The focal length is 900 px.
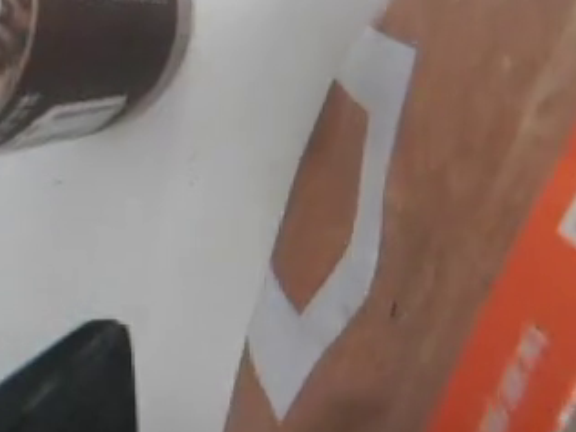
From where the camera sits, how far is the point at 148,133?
274mm

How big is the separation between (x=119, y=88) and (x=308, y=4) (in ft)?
0.202

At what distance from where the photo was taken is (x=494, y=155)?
114 millimetres

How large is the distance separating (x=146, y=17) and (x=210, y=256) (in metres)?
0.078

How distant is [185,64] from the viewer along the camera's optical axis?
268 millimetres

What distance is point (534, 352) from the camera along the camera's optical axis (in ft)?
0.297

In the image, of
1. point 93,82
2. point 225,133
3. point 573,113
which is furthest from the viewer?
point 225,133

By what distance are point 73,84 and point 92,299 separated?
100 mm

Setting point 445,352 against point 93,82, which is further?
point 93,82

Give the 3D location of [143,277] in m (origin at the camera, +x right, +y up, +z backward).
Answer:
(-0.044, -0.019, -0.282)

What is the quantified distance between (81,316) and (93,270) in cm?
1.6

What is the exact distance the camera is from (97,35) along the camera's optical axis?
20.6 cm

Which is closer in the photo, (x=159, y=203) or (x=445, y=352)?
(x=445, y=352)

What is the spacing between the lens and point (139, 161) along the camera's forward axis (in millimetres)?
275

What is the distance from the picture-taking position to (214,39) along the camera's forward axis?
0.265 meters

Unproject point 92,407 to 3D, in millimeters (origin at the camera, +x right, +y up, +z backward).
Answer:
(-21, -21, -102)

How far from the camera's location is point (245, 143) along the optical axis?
26.8cm

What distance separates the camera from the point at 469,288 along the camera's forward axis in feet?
0.351

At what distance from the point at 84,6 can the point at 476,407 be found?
0.137 meters

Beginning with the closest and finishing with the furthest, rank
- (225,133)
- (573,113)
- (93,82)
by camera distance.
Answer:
(573,113) → (93,82) → (225,133)

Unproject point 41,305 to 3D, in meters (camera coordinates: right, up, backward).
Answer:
(-0.077, -0.028, -0.290)

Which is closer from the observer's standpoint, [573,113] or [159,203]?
[573,113]

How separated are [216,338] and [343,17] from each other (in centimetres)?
10.5
